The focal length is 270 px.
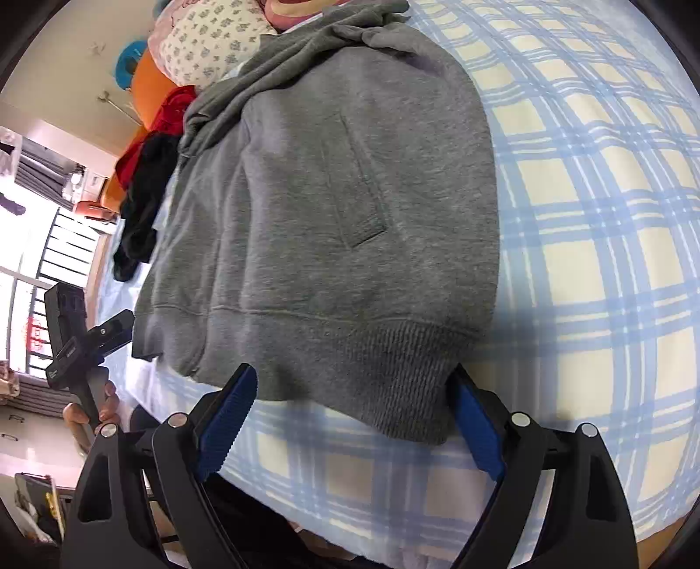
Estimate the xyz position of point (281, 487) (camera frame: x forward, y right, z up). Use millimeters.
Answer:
(141, -46, -133)

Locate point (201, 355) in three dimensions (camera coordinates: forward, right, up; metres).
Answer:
(0.189, -0.120, -0.052)

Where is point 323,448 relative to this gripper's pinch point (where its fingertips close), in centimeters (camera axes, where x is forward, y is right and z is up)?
(0.4, -1.6, -5.4)

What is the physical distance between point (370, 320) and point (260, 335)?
65 millimetres

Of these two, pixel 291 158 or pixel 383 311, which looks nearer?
pixel 383 311

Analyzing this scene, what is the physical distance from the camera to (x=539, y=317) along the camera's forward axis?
0.097m

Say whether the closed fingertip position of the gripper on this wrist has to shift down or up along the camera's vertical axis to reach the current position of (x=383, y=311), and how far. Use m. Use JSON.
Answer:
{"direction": "up", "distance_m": 0.027}

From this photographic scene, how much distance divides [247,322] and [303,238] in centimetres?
5.8

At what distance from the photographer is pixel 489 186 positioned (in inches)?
4.56

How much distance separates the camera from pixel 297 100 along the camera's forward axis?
0.673 ft

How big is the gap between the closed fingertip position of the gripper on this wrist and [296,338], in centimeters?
3.1

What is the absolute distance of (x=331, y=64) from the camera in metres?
0.207

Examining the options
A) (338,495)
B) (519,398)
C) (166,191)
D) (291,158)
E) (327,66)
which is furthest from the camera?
(166,191)

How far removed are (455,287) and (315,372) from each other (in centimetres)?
7.9

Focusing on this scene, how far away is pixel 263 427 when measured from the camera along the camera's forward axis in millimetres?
159

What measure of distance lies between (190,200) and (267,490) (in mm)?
311

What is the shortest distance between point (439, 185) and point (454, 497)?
0.159 m

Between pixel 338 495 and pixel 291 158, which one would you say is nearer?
pixel 338 495

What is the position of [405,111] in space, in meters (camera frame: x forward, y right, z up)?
(0.154, 0.039, 0.124)

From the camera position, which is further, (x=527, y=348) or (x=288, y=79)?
(x=288, y=79)

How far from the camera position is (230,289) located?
0.570 feet

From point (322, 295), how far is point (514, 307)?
3.62 inches

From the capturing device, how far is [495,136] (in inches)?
4.88

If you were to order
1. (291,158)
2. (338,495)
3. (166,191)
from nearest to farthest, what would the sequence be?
(338,495) < (291,158) < (166,191)

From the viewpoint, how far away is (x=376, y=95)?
170 millimetres

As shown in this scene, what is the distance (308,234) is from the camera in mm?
141

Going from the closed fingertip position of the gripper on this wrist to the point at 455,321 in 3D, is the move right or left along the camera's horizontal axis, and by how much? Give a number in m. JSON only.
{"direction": "right", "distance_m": 0.042}
